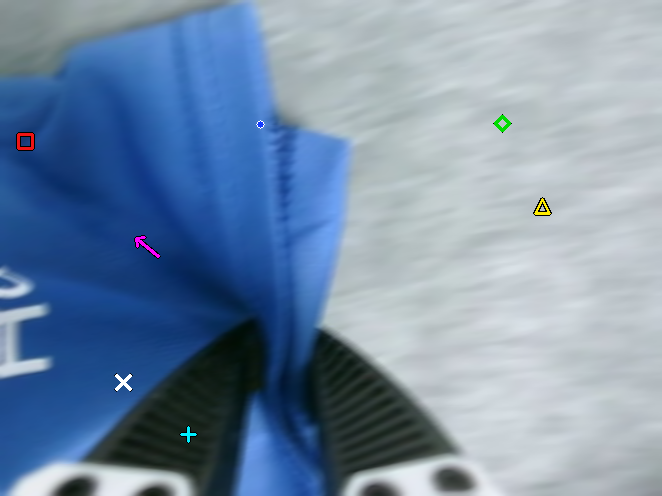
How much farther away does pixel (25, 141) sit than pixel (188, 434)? About 0.023 metres.
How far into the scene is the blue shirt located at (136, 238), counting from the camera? About 0.114 metres.
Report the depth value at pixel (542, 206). About 0.118 metres.
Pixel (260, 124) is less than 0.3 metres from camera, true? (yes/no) Yes.
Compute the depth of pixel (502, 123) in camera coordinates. About 0.114 metres.
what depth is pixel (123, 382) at About 0.119 metres.
